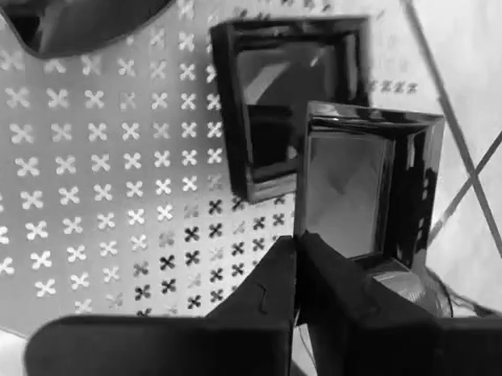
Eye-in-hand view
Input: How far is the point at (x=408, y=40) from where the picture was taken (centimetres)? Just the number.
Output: 18.7
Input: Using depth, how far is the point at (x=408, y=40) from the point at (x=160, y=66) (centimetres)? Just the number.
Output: 14.1
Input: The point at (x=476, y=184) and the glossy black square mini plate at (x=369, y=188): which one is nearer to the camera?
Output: glossy black square mini plate at (x=369, y=188)
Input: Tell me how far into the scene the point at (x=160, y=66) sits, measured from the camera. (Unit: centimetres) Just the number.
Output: 12.7
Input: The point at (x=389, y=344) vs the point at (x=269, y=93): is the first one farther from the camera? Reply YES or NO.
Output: NO.
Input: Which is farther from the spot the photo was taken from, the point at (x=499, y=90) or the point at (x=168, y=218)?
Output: point at (x=499, y=90)
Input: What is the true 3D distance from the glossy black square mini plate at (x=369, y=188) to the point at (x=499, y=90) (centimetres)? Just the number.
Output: 235.9
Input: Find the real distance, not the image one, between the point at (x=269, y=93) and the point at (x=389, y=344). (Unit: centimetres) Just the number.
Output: 10.4
